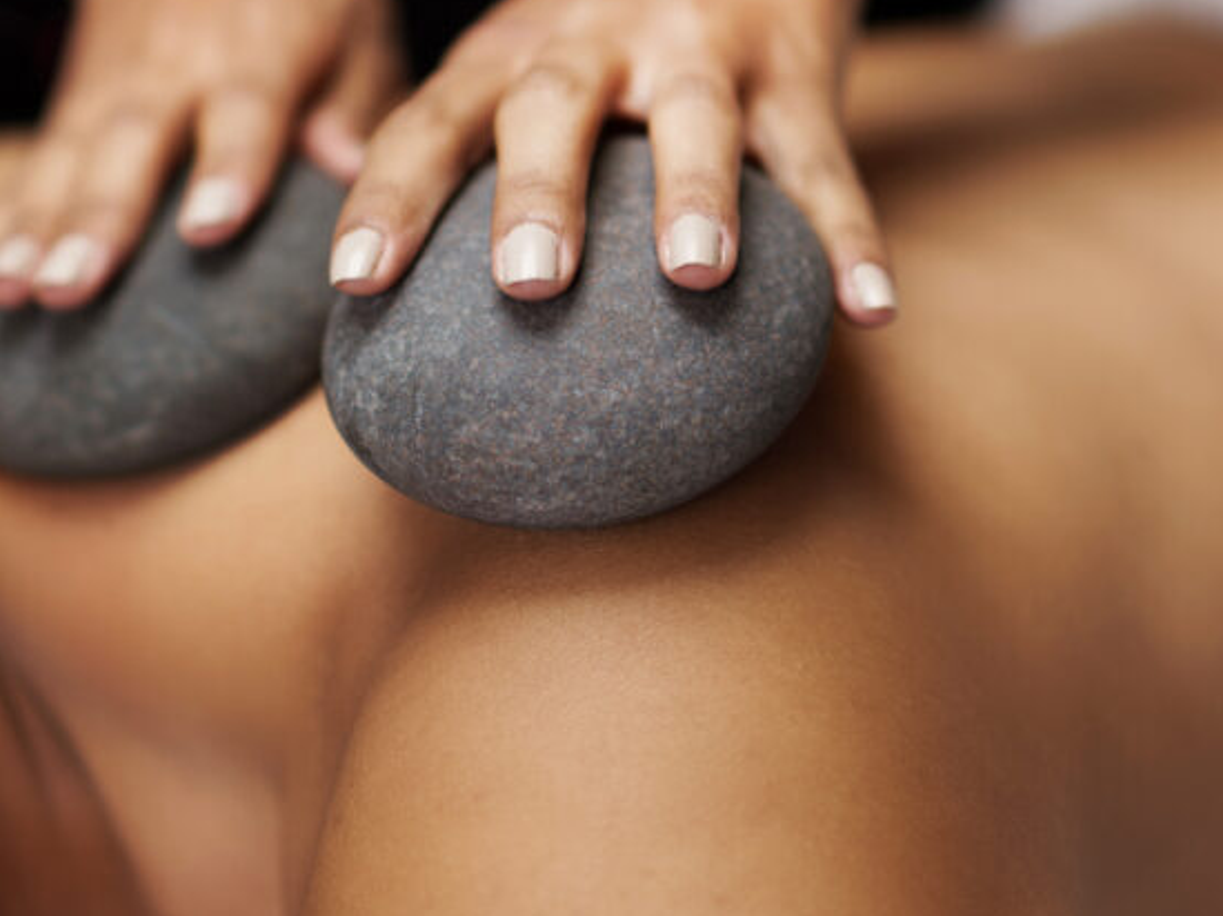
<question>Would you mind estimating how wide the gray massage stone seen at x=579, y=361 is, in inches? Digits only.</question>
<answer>3.5</answer>
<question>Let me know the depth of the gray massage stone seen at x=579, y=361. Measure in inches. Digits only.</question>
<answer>23.2</answer>
